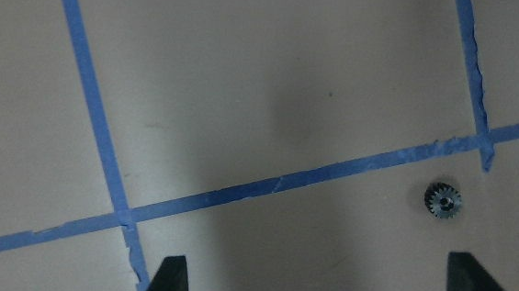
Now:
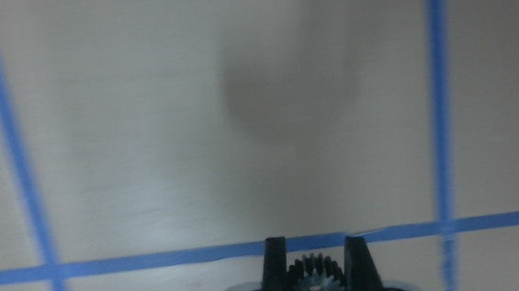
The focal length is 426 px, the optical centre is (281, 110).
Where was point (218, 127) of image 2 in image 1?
out of view
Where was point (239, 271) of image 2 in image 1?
out of view
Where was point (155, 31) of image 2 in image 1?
out of view
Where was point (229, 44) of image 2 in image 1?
out of view
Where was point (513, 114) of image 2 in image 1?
[119, 113]
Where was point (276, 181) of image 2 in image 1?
out of view
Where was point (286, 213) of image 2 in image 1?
out of view
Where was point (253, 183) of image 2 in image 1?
out of view
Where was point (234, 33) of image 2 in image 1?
out of view
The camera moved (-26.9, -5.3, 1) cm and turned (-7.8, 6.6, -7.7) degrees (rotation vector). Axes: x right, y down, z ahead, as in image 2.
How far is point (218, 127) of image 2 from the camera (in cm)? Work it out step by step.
In image 1: out of view, so can't triangulate
Depth by eye ≈ 23.6 cm
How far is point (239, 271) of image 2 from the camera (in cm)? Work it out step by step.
In image 1: out of view, so can't triangulate
Depth by eye ≈ 25.9 cm
